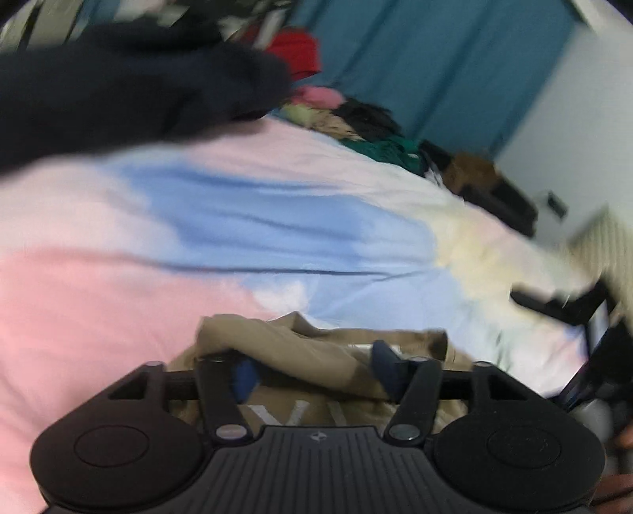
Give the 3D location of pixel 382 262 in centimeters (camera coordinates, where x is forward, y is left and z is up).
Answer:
(35.7, -8.1, 1.7)

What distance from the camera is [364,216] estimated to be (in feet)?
1.229

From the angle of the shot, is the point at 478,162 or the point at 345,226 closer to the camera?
the point at 345,226

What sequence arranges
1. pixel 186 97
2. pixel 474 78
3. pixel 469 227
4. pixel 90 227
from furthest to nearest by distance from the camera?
pixel 474 78 > pixel 469 227 > pixel 186 97 > pixel 90 227

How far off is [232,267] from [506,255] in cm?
71.1

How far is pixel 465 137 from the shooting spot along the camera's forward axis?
1.635 meters

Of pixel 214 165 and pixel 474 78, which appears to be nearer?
pixel 214 165

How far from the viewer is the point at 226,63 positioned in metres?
0.316

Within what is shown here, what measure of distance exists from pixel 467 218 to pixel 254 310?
620 millimetres

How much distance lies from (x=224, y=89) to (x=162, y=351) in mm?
332

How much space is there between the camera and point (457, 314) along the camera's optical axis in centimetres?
39.2

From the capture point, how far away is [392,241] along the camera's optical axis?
38.1cm

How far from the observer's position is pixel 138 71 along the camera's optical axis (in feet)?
0.724

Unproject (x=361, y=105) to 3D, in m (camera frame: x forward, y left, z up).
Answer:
(1.293, -0.223, 0.859)

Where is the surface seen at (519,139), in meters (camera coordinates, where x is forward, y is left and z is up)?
(1.562, -1.437, 0.970)

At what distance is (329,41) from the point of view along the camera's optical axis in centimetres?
112.2

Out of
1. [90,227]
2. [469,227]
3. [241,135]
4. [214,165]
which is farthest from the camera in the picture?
[469,227]

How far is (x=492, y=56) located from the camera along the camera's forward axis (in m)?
1.205

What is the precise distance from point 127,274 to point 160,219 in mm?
66

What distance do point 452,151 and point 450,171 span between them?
0.812 feet

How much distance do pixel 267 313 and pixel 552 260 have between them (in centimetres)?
111.5

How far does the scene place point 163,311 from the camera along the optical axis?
200mm

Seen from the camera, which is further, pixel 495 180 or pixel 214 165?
pixel 495 180
